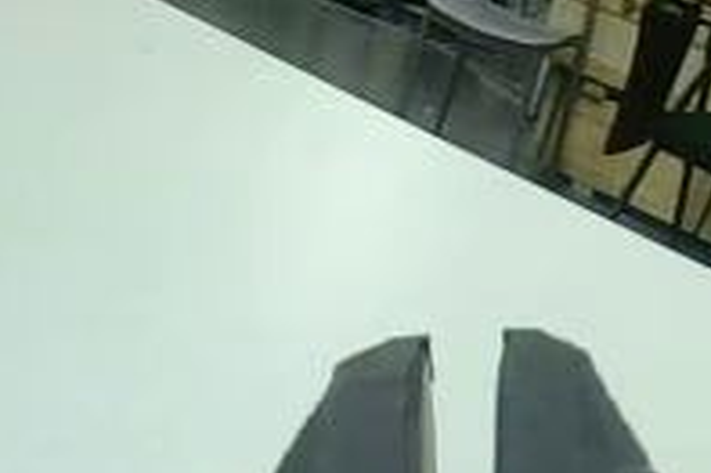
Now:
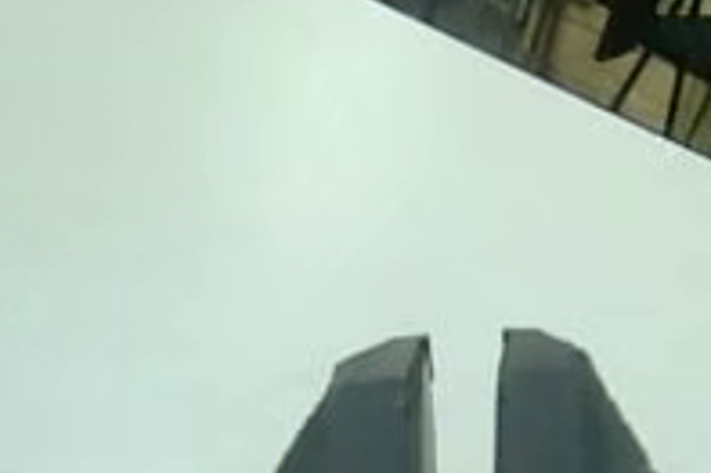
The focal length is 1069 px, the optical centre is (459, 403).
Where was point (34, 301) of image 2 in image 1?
[38, 416]
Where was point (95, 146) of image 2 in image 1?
[106, 259]
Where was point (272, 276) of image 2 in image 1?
[271, 388]
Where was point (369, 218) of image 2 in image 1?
[368, 329]
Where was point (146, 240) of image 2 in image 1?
[150, 353]
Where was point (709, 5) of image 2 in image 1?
out of view
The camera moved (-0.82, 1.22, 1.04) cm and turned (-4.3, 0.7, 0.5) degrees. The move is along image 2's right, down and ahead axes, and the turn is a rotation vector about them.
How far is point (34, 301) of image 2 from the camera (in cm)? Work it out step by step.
In image 1: (38, 416)
Lens distortion: small
Corrected for the turn = (38, 416) rotated by (4.3, -0.7, -0.5) degrees = (22, 339)
Shift in y = 339 - 301 = 38 px
Pixels from centre = 339 - 403 = -64 px
Depth = (focal length * move down - pixels from centre * move ahead) / shift = (1069 * 1.22 - (-64) * 1.04) / 38 = (1304.18 - (-66.56)) / 38 = 1370.74 / 38 = 36.1 cm
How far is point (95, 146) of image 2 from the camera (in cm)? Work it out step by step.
In image 1: (106, 259)
Lens distortion: small
Corrected for the turn = (106, 259) rotated by (4.3, -0.7, -0.5) degrees = (85, 179)
Shift in y = 179 - 146 = 33 px
Pixels from centre = 179 - 403 = -224 px
Depth = (focal length * move down - pixels from centre * move ahead) / shift = (1069 * 1.22 - (-224) * 1.04) / 33 = (1304.18 - (-232.96)) / 33 = 1537.14 / 33 = 46.6 cm
